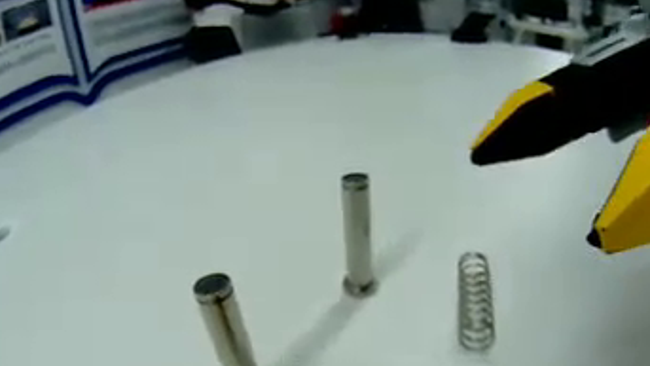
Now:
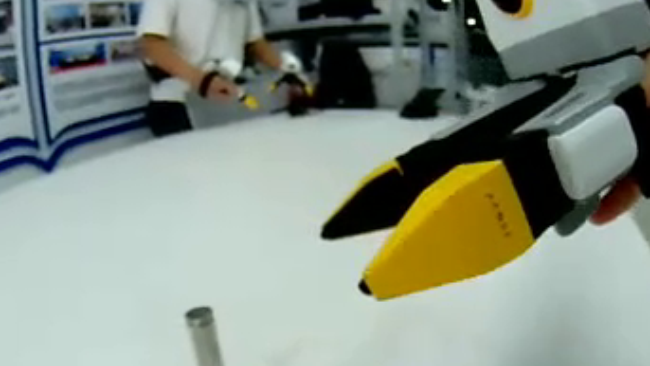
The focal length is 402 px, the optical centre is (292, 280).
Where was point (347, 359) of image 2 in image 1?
[461, 245]
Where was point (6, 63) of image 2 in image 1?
[38, 5]
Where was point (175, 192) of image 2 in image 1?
[243, 106]
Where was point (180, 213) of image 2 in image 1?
[256, 123]
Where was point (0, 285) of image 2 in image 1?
[75, 200]
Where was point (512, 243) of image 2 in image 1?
moved
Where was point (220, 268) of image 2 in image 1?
[315, 168]
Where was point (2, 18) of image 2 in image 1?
out of view
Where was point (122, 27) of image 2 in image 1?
out of view
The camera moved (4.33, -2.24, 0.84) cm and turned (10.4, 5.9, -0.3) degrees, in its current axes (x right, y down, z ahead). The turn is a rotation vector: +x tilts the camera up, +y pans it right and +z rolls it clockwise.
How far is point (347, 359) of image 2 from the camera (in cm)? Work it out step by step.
In image 1: (461, 245)
Lens distortion: too large to triangulate
Estimated depth: about 21.4 cm
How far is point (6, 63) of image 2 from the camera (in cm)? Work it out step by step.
In image 1: (38, 5)
Lens distortion: too large to triangulate
Estimated depth: about 143.5 cm
